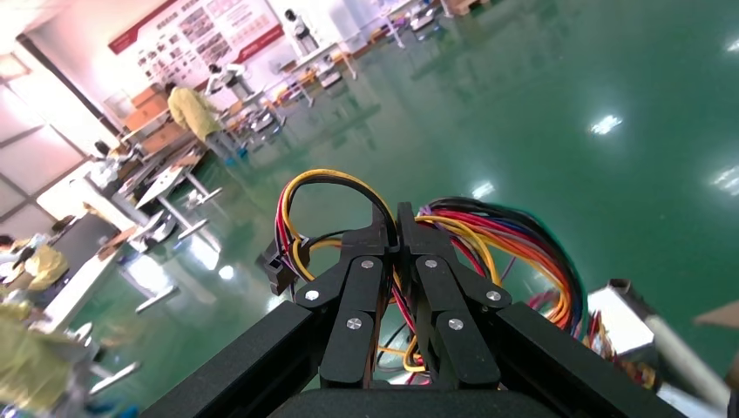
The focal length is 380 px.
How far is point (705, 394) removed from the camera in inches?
16.61

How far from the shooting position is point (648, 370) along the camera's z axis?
1.374 feet

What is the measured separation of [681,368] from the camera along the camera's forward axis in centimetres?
44.9

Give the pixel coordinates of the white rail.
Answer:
(688,357)

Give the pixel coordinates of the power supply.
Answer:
(489,231)
